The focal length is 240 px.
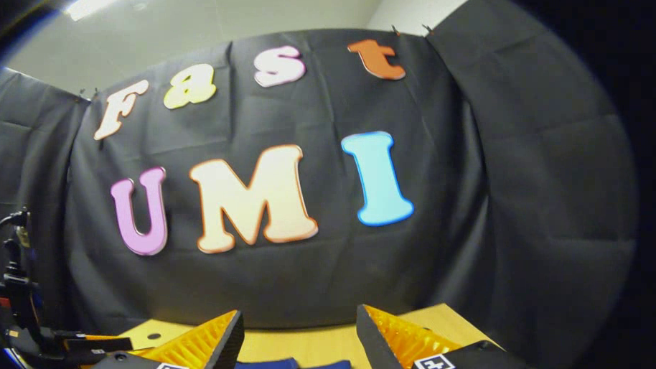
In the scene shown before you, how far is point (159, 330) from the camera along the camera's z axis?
504 millimetres

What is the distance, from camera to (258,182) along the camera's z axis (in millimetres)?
671

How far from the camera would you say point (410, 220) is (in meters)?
0.669

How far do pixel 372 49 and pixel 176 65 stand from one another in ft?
2.673

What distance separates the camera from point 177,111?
2.229 ft

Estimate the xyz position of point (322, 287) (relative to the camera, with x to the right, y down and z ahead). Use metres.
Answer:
(-0.009, 0.350, 0.627)

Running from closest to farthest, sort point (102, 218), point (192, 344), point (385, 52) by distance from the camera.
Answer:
point (192, 344) < point (102, 218) < point (385, 52)

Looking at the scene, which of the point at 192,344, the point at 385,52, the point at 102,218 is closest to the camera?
the point at 192,344

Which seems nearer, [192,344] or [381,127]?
[192,344]

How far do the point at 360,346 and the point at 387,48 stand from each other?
125.9 centimetres

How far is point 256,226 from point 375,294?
0.445 meters

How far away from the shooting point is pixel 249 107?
738mm

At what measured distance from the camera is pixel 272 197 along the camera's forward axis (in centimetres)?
66.5

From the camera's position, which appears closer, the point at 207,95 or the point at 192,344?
the point at 192,344

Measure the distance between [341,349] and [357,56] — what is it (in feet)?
3.799

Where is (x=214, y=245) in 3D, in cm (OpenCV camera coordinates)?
(-34.4, 20.8, 61.4)

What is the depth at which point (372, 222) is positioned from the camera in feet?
2.175

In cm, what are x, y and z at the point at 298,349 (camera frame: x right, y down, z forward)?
(-6.4, 51.3, 47.5)

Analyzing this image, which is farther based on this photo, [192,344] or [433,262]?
[433,262]

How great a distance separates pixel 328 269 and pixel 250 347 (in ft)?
1.218

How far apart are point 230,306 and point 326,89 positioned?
0.918 metres

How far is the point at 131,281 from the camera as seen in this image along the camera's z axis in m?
0.560

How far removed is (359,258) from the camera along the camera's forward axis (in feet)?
2.115
